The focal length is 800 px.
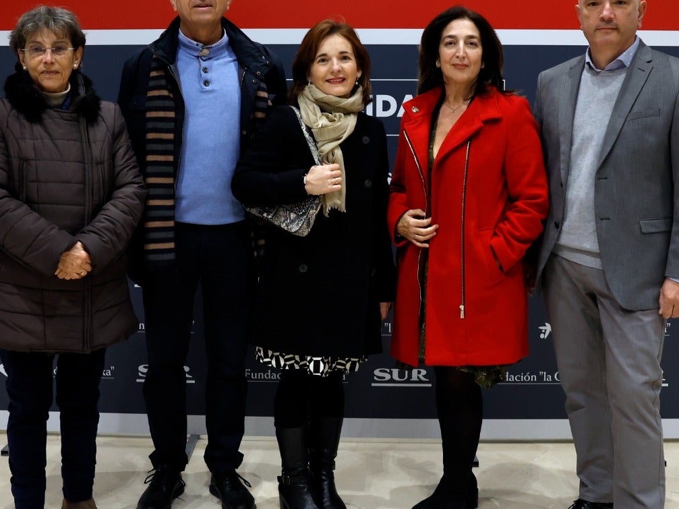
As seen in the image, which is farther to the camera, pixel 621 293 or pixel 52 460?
pixel 52 460

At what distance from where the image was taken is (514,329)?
2589 mm

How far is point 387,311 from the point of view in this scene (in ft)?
9.13

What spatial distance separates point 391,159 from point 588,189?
1284 millimetres

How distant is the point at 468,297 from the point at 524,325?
0.24 metres

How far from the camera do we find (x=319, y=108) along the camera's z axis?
2.64 metres

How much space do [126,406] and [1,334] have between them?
142 cm

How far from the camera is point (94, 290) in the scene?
2.54 m

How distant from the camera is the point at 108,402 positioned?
3743mm

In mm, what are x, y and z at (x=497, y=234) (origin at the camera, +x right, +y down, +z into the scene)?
(495, -63, 2559)

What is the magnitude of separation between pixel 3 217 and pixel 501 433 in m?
2.44

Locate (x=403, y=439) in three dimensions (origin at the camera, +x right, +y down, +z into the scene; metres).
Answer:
(0.30, 0.86, 3.76)

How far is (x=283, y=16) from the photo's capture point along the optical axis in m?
3.60

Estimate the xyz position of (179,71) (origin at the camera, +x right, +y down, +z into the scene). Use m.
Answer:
(-0.56, -0.64, 2.79)

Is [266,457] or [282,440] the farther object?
[266,457]

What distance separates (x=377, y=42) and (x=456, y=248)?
1.43 meters

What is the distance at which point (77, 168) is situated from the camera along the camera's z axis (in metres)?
2.49

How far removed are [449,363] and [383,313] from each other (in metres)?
0.35

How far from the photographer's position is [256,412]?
374cm

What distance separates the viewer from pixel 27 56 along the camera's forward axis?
2.46m
